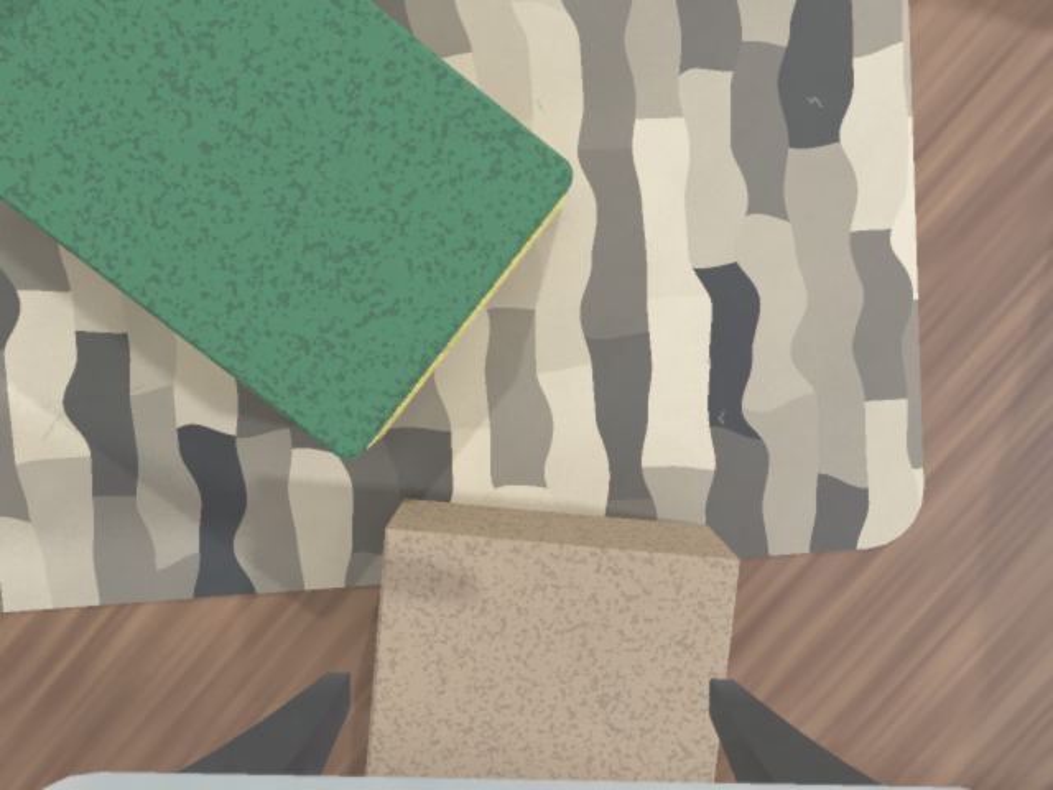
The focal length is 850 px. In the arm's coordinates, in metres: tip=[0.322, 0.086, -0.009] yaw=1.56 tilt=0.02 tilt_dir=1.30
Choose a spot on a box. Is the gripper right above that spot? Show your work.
Box: at (548, 645)
Spot straight below the gripper: (527, 616)
Error right in the image ≈ 0.005 m
Error up in the image ≈ -0.006 m
Image right, in the arm's axes = (cos(yaw), sin(yaw)) = (cos(1.56), sin(1.56)) = (0.011, 1.000)
Image up, in the arm's axes = (-sin(yaw), cos(yaw)) = (-1.000, 0.011)
Move = error right × image right + error up × image up = 0.005 × (0.011, 1.000) + (-0.006) × (-1.000, 0.011) = (0.006, 0.005) m
New position = tip + move = (0.322, 0.086) + (0.006, 0.005) = (0.328, 0.091) m
Length of the move = √(0.006² + 0.005²) = 0.008 m
Lined up (within 0.02 m)? 0.008 < 0.02, so yes
